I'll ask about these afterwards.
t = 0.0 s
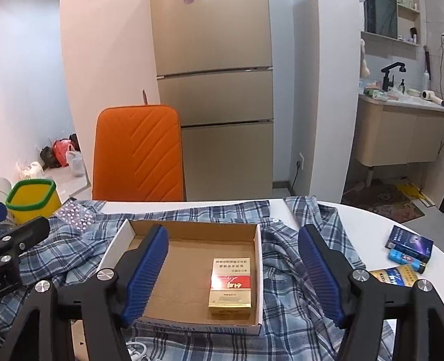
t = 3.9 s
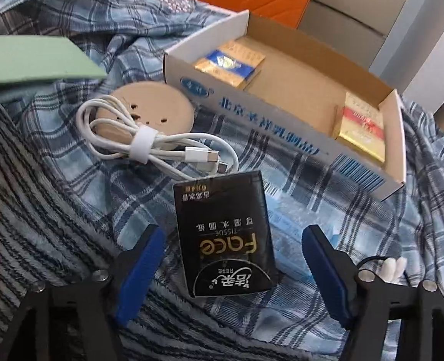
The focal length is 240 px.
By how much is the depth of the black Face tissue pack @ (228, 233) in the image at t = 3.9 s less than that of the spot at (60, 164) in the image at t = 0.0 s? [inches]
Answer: 93 inches
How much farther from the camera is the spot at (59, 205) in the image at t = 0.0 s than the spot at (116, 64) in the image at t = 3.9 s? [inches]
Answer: 10 inches
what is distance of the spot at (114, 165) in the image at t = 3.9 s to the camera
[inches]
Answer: 6 inches
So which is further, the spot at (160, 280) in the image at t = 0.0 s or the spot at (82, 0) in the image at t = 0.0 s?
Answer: The spot at (82, 0) in the image at t = 0.0 s
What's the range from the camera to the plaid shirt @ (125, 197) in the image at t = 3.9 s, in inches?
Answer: 6 inches
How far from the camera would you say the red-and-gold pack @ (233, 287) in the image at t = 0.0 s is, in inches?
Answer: 12 inches
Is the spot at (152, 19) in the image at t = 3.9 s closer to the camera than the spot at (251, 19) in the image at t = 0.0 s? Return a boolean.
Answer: True
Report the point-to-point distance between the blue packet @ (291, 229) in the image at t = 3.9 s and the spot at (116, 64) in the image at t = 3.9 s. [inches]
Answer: 9 inches
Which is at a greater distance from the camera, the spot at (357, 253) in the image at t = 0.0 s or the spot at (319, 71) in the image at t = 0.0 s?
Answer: The spot at (319, 71) in the image at t = 0.0 s
